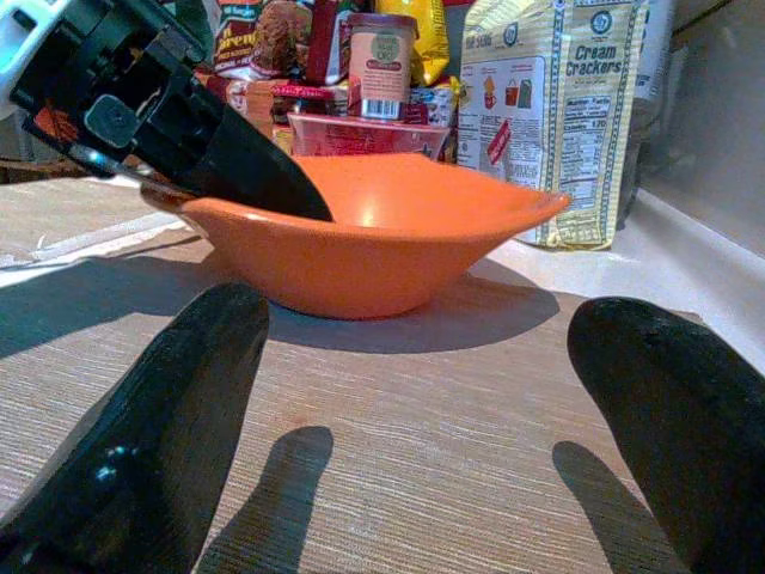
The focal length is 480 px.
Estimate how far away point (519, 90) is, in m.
0.35
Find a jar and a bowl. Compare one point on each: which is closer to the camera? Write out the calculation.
Jar: at (384, 38), depth ≈ 36.4 cm
Bowl: at (378, 236), depth ≈ 15.0 cm
Depths: 15.0 < 36.4
Answer: bowl
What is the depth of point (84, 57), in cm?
14.9
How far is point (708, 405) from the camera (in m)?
0.06
